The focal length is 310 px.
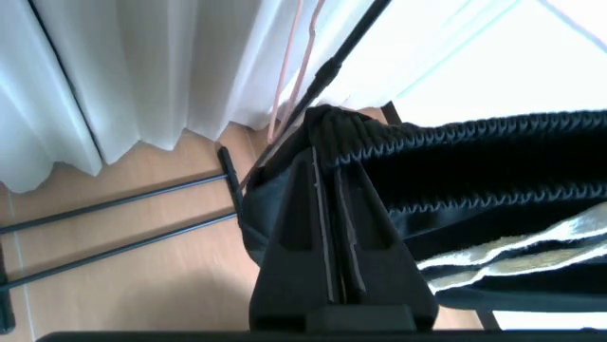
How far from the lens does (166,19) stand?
1.905 ft

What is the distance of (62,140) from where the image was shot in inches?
32.97

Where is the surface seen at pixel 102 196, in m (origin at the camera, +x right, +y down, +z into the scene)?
(-0.664, 0.082, 1.030)

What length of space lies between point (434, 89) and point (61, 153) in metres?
1.552

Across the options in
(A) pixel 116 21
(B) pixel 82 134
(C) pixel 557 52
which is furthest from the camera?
(C) pixel 557 52

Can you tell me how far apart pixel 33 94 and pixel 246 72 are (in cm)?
47.6

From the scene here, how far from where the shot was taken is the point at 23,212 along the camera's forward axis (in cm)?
92.8

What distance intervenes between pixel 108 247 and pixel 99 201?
0.156 m

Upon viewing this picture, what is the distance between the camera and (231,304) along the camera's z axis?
3.540 feet

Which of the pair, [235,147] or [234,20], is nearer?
[234,20]

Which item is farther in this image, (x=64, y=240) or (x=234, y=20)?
(x=64, y=240)

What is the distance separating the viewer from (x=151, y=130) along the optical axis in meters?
1.008

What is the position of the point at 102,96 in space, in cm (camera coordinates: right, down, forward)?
(-48.3, -18.4, 74.8)

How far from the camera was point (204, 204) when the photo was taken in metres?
1.161

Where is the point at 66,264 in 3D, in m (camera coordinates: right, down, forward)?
(-0.708, 0.281, 0.926)

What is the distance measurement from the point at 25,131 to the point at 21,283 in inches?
17.41

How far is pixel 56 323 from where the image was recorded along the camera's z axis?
0.882 meters

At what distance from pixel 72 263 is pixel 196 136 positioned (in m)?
0.598

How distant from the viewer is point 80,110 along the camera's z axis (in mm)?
754

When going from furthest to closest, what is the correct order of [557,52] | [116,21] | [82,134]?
[557,52] > [82,134] > [116,21]

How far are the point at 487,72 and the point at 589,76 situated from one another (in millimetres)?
335

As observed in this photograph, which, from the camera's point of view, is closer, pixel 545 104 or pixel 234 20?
pixel 234 20

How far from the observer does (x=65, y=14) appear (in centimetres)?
51.4
